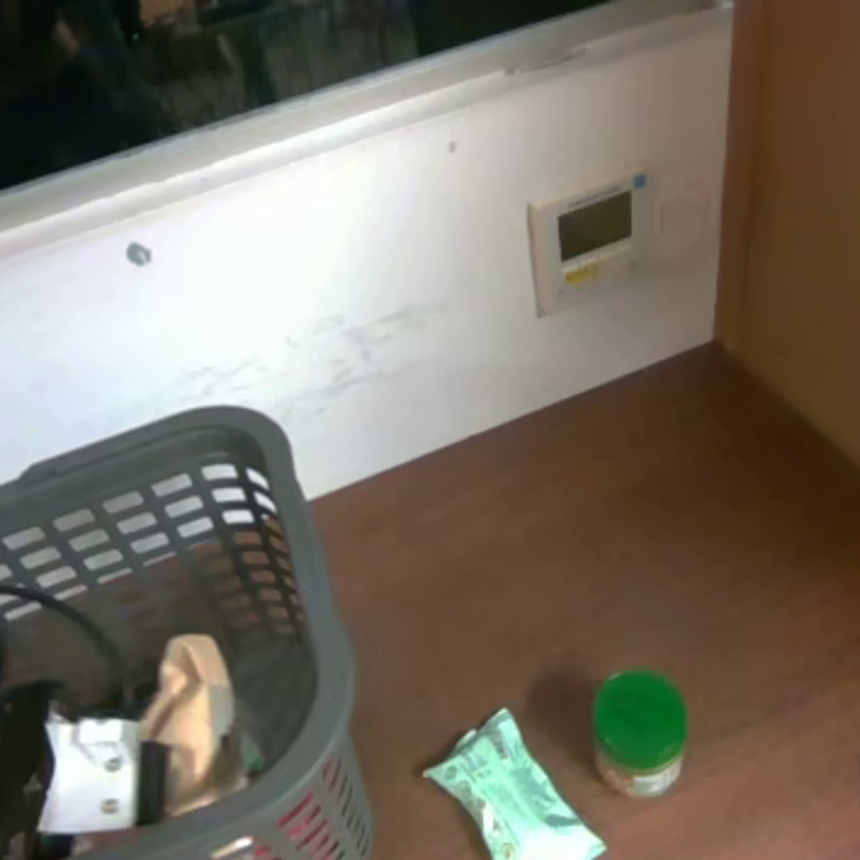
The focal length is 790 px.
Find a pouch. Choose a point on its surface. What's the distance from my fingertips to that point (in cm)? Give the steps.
Where the fingertips would meet: at (460, 724), depth ~ 9.5 cm
Pouch: at (513, 795), depth ~ 58.4 cm
Forward = object depth - fingertip depth = 58.4 - 9.5 = 48.9 cm
Right of the fingertips ~ 3.9 cm
Down from the fingertips ~ 23.3 cm
Distance = sqrt(forward**2 + right**2 + down**2) = sqrt(48.9**2 + 3.9**2 + 23.3**2) = 54.3 cm
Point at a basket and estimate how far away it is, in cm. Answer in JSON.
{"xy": [57, 482], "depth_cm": 53.9}
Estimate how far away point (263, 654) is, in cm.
70.4
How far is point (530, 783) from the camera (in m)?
0.598
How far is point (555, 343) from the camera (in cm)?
85.9
